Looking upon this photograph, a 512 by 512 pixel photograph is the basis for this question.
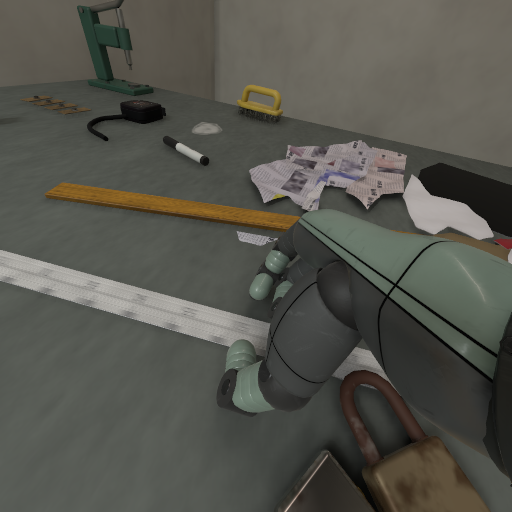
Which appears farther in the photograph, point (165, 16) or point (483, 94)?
point (483, 94)

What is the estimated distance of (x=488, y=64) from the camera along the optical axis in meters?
1.197

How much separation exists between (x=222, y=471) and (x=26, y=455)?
0.116m

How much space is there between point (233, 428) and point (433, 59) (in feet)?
6.211

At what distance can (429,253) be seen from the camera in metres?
0.067

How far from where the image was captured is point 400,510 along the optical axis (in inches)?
4.85

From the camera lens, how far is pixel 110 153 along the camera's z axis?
0.443 meters

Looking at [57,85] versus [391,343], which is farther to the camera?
[57,85]

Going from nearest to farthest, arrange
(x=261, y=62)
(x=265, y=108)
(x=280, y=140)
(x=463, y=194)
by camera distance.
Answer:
(x=463, y=194)
(x=280, y=140)
(x=265, y=108)
(x=261, y=62)

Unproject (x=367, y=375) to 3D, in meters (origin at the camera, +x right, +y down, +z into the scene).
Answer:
(0.086, 0.092, 0.178)

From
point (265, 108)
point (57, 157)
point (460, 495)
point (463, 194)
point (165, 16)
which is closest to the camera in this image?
point (460, 495)

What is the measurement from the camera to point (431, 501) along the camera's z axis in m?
0.127

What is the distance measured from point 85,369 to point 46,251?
0.509ft

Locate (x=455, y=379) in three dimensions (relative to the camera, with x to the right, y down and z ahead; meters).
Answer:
(0.045, 0.028, 0.052)

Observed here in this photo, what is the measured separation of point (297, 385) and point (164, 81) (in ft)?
5.501

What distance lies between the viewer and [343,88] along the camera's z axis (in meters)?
1.473

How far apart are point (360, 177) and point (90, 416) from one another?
0.526m

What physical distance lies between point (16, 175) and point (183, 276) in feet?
1.108

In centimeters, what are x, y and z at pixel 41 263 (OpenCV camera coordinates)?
(-21.9, 0.8, 23.5)

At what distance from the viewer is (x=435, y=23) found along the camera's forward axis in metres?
1.179

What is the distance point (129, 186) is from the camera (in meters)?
0.365

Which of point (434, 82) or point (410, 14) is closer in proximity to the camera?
point (410, 14)

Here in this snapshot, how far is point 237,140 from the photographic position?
1.894 feet
